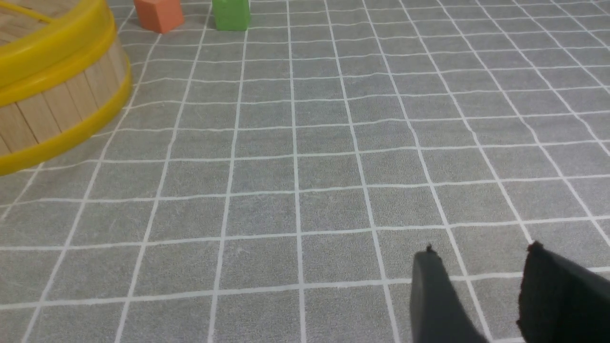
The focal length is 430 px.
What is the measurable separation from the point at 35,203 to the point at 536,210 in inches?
13.72

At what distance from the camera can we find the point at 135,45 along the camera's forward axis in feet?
1.579

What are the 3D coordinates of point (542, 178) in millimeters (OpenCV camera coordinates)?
(168, 0, 320)

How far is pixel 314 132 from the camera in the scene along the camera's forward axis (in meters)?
0.364

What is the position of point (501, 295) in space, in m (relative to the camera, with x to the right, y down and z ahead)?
(0.107, 0.067, 0.249)

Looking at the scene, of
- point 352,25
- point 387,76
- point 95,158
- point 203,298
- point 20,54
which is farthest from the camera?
point 352,25

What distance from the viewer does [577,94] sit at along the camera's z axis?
402 millimetres

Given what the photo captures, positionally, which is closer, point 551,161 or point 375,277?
point 375,277

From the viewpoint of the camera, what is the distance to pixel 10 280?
0.259 m

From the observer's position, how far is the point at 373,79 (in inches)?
16.72

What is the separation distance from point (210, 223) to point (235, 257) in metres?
0.035

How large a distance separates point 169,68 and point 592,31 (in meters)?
0.472

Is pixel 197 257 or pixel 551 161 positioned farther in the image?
pixel 551 161

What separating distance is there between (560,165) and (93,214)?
34.2 centimetres

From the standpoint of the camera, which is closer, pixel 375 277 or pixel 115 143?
pixel 375 277

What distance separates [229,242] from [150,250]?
0.163 feet

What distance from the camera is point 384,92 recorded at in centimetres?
40.7

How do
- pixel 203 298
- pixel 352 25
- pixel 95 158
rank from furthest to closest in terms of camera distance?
pixel 352 25, pixel 95 158, pixel 203 298

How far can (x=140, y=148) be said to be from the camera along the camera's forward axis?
1.145 ft

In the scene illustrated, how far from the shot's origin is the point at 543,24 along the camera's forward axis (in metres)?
0.512

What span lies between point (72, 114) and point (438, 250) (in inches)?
11.55

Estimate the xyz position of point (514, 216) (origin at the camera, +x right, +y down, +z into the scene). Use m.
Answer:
(0.136, 0.025, 0.294)

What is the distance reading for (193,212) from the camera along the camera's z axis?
298 millimetres
